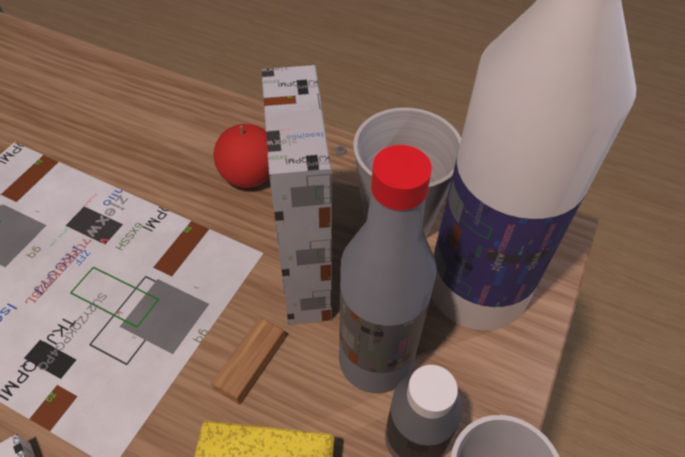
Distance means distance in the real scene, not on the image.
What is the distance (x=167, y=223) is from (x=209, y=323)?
116mm

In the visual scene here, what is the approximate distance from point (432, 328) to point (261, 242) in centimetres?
17.2

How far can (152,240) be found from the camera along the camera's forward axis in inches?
22.14

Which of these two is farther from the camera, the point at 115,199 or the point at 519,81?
the point at 115,199

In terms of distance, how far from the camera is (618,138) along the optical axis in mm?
1934

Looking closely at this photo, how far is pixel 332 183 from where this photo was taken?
60.5cm

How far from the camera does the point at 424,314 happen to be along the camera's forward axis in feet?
1.335

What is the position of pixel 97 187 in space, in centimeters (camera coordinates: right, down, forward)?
(-23.8, -4.0, 59.8)

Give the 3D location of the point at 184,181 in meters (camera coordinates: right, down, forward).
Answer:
(-0.155, -0.047, 0.605)

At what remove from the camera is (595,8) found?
11.73 inches

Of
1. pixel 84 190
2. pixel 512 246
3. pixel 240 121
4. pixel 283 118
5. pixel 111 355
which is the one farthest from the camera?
pixel 240 121

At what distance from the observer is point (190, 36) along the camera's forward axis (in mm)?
2204

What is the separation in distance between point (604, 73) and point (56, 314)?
451mm

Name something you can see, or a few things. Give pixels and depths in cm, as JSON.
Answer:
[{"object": "bottle", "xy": [423, 413], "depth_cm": 38.0}, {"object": "block", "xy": [248, 360], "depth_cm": 47.9}]

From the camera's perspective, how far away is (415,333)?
1.360 feet

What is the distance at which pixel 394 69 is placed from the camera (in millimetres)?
2114

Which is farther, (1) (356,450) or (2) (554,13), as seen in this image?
(1) (356,450)

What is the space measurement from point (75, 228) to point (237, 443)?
0.886ft
